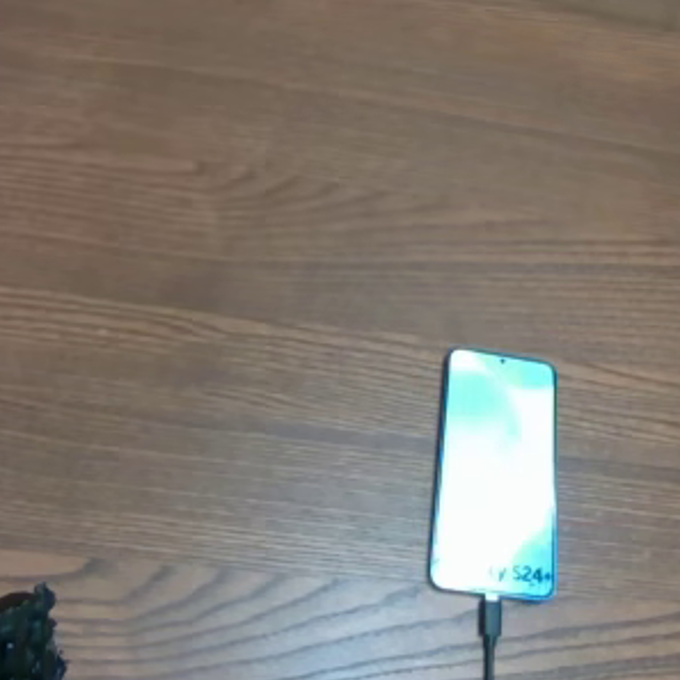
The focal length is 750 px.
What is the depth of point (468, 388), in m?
0.49
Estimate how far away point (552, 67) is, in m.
0.65
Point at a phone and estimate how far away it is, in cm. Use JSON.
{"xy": [491, 557], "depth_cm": 44.4}
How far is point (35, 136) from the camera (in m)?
0.51
